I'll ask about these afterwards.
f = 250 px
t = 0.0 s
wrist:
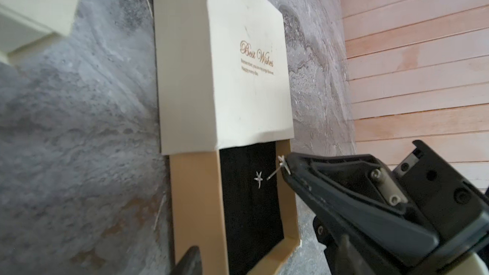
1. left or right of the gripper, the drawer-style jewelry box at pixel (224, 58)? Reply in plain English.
The drawer-style jewelry box at pixel (224, 58) is positioned to the gripper's left.
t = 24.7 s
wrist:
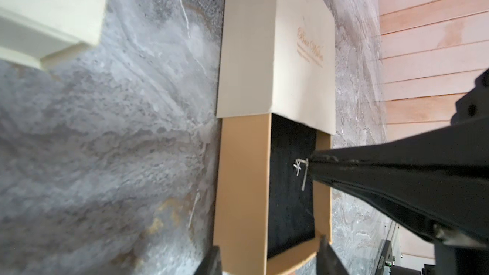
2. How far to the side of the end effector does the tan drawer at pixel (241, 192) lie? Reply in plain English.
Lining my fingers up with the tan drawer at pixel (241, 192) takes a sideways move of 1.3 centimeters to the left.
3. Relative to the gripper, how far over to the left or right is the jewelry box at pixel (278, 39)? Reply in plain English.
The lateral shift required before the jaws line up with the jewelry box at pixel (278, 39) is 0.4 centimeters to the right.
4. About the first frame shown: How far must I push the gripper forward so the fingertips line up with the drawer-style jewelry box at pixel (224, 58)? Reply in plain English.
The along-axis distance from the fingertips to the drawer-style jewelry box at pixel (224, 58) works out to 5.4 centimeters.
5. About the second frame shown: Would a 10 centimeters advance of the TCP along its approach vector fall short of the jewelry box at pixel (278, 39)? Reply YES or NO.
NO
